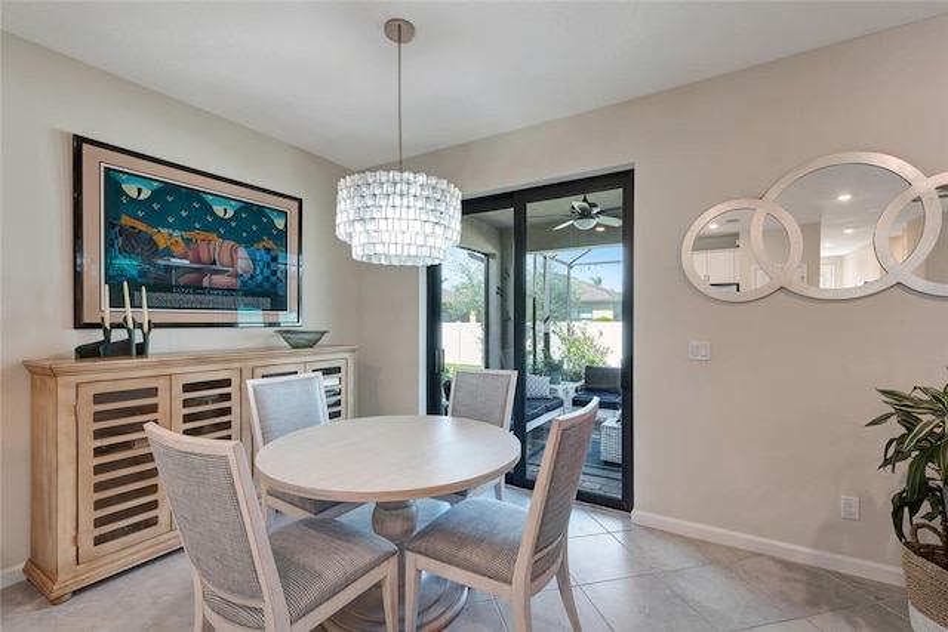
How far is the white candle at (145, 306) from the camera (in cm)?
219.9
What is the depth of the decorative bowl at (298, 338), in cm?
307.2
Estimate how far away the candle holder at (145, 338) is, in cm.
220.9
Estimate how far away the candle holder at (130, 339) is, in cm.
215.3
